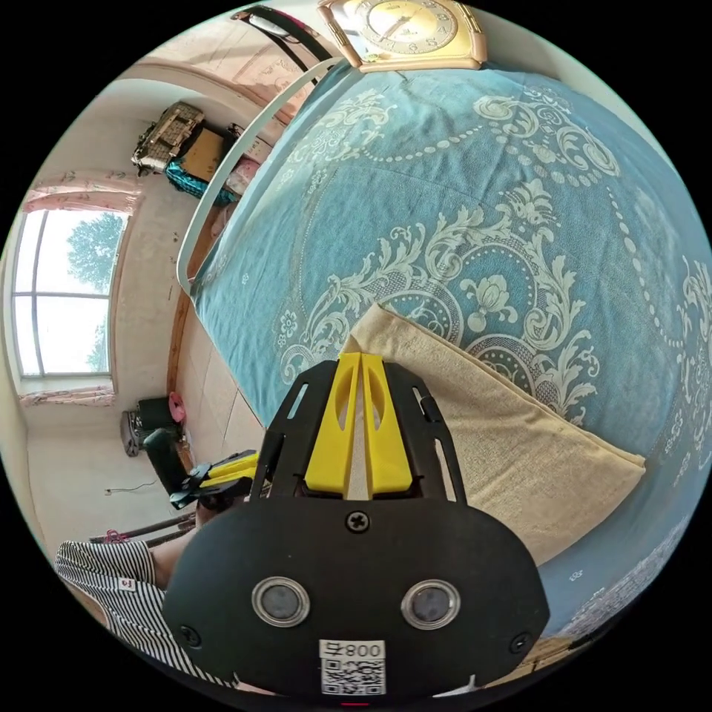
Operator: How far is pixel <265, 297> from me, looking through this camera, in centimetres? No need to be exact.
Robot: roughly 31 centimetres
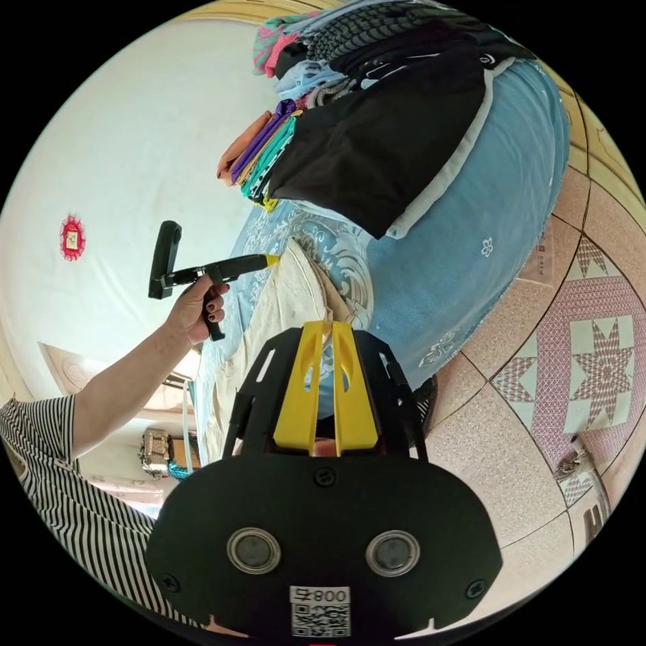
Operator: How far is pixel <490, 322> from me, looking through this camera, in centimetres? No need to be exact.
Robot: roughly 55 centimetres
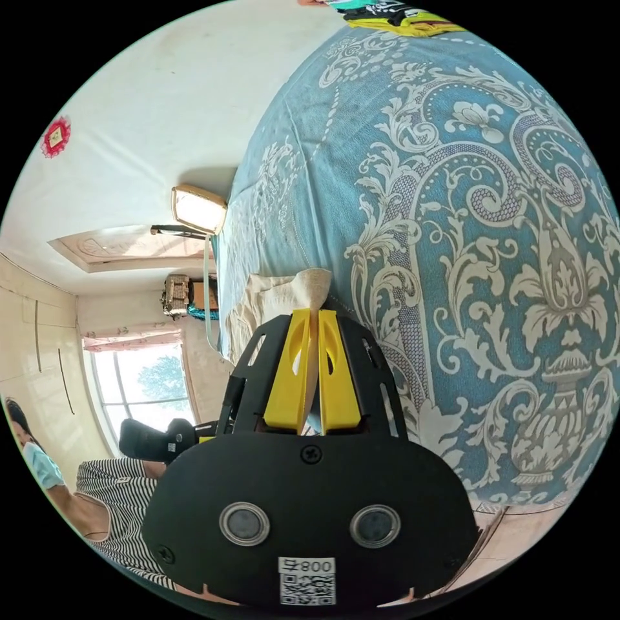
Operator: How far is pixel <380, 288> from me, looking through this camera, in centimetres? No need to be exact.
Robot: roughly 16 centimetres
